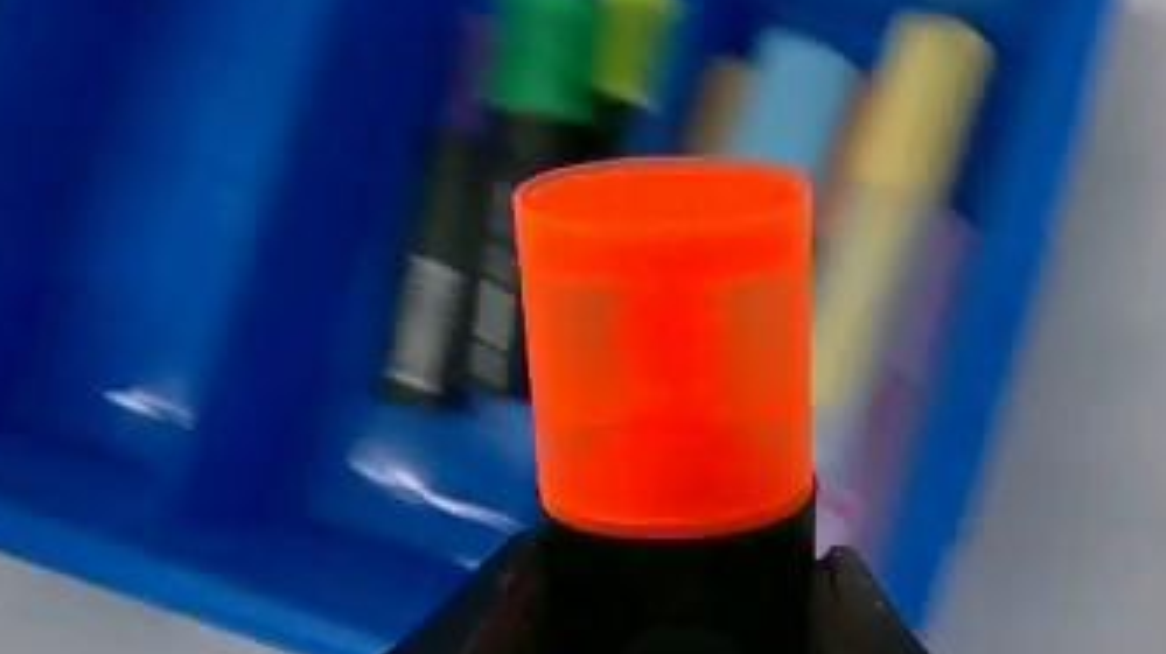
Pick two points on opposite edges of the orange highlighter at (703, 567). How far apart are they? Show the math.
True size: about 2.5 cm
Edge pixels: (548, 570), (811, 566)
Apparent size = sqrt((811 - 548)^2 + (570 - 566)^2) = 263 px
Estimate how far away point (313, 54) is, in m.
0.322
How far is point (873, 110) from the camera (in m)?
0.335
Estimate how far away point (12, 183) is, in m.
0.354
